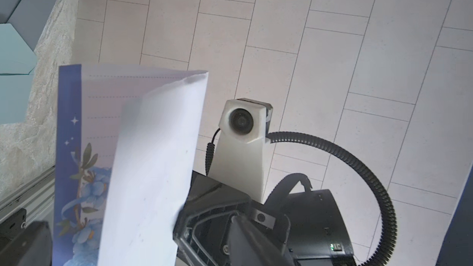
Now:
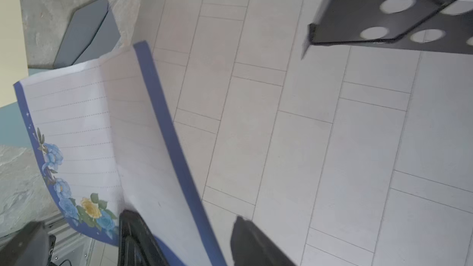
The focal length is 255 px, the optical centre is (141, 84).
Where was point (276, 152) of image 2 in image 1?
[244, 87]
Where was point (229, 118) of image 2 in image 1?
[197, 58]
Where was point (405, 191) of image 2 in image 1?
[356, 109]
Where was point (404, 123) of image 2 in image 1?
[360, 47]
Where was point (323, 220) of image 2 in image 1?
[286, 144]
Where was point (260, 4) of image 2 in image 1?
out of view
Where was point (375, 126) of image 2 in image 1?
[335, 52]
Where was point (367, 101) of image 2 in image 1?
[330, 28]
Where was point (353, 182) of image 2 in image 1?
[313, 107]
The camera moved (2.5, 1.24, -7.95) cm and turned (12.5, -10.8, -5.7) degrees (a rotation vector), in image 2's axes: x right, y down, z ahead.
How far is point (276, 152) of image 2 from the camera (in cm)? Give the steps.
Same point in image 1: (244, 87)
Lens distortion: small, but non-square pixels can throw off triangulation
Depth ≈ 64.7 cm
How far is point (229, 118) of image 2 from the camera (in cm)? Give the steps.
Same point in image 1: (197, 58)
Lens distortion: small
Corrected for the turn = (197, 58) rotated by (-12.5, 10.8, 5.7) degrees = (250, 123)
Parallax in x = 250 − 229 = 21 px
Pixels from centre = 250 − 141 = 109 px
Depth = (focal length × move right − pixels from centre × move ahead) ÷ parallax = (255 × 2.5 − 109 × (-7.95)) ÷ 21 = (637.5 − (-866.55)) ÷ 21 = 1504.05 ÷ 21 = 71.6 cm
